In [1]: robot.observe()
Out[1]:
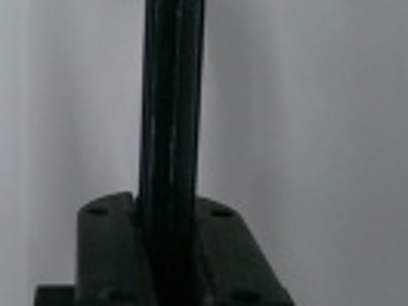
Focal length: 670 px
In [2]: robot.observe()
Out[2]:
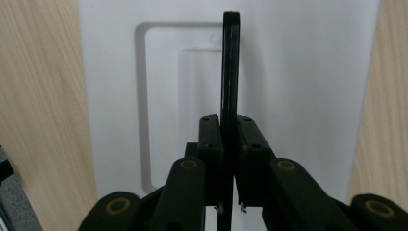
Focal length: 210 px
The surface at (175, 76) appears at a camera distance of 13.1 centimeters.
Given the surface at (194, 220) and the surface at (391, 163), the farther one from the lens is the surface at (391, 163).
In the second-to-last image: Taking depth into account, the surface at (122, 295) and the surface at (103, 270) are 0.6 centimeters apart.
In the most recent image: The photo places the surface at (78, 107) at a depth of 15.7 centimeters.
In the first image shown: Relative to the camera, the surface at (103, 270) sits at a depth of 8.2 centimeters.
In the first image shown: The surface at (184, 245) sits 8.9 centimeters from the camera.
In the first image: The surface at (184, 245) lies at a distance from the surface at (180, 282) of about 0.5 centimeters.
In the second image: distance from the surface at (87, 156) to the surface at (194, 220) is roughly 14.9 centimeters
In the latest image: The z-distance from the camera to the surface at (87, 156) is 16.6 centimeters.
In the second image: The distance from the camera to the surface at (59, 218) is 17.7 centimeters.
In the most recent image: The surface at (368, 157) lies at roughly 16.7 centimeters from the camera.
